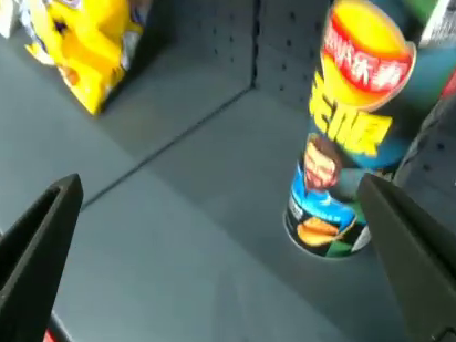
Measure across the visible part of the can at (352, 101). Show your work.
Physical span ~ 5.4 cm
Endpoints: (312, 80), (416, 135)
Apparent span = sqrt((416 - 312)**2 + (135 - 80)**2) = 118 px
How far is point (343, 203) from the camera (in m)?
0.211
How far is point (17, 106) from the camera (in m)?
0.405
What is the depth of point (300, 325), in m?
0.243
